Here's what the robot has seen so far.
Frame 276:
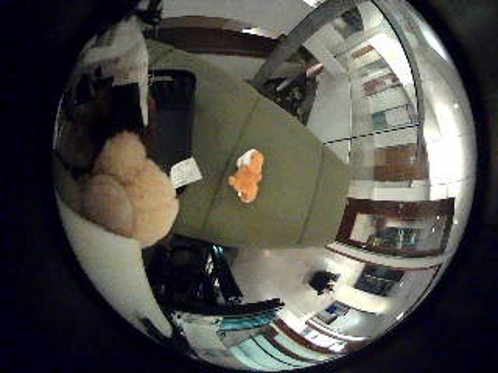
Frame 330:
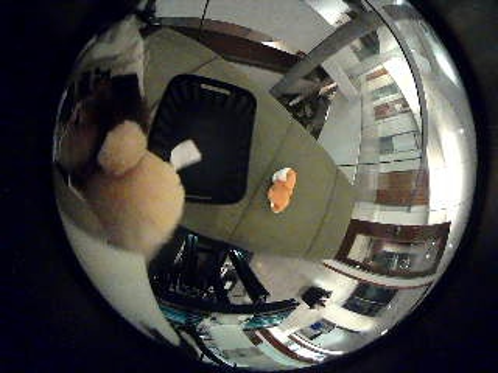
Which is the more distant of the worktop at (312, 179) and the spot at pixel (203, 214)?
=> The worktop at (312, 179)
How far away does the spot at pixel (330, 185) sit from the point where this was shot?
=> 78 cm
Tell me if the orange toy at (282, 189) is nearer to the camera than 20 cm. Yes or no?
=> No
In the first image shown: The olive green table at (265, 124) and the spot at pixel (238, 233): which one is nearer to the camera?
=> The spot at pixel (238, 233)
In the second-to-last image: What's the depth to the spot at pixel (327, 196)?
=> 78 cm
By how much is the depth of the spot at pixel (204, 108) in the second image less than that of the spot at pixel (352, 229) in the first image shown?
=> 98 cm
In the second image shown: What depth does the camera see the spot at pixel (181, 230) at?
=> 42 cm
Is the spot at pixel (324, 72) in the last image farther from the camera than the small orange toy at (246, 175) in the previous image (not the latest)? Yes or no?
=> Yes
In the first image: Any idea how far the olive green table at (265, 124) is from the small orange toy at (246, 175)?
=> 28 cm
